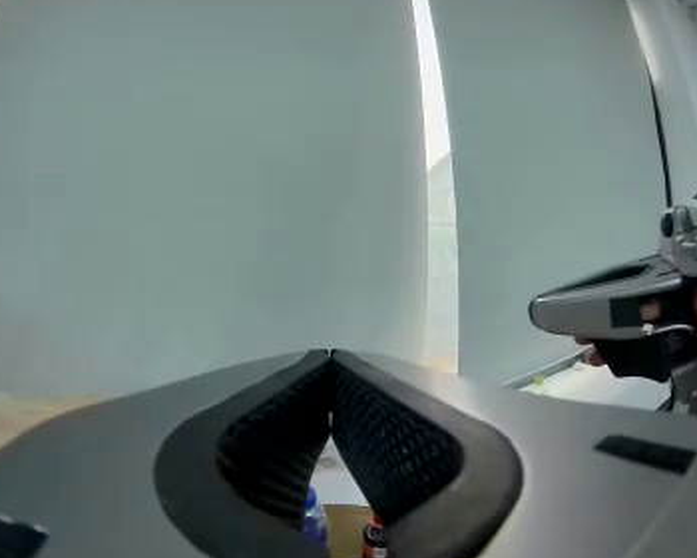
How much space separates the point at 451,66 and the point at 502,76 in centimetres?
23.2

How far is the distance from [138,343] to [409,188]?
3.102 feet

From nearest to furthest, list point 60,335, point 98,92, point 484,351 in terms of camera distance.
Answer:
point 98,92 < point 60,335 < point 484,351

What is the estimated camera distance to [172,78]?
651 millimetres

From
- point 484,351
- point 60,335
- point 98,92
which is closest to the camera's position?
point 98,92

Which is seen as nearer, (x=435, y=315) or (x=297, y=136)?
(x=297, y=136)

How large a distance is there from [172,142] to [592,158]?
1625mm

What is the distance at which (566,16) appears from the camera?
0.917m

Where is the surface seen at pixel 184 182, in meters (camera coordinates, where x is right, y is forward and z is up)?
(-0.457, 0.729, 0.251)

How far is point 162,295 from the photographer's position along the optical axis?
77.7 cm

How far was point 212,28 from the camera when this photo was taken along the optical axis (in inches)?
25.28

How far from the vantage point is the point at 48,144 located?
59.3cm

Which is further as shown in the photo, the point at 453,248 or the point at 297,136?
the point at 453,248

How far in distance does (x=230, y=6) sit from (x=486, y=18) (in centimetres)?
95.4

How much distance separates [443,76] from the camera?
81.8 centimetres

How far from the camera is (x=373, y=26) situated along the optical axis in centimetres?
75.9

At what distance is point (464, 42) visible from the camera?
2.679 feet

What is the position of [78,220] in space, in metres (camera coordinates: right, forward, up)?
(-0.777, 0.670, 0.127)

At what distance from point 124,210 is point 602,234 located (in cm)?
181.6

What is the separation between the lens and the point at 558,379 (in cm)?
118.6

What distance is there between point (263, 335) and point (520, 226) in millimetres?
921

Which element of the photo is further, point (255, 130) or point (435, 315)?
point (435, 315)

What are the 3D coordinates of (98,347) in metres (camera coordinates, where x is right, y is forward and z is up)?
(-0.734, 0.755, -0.247)
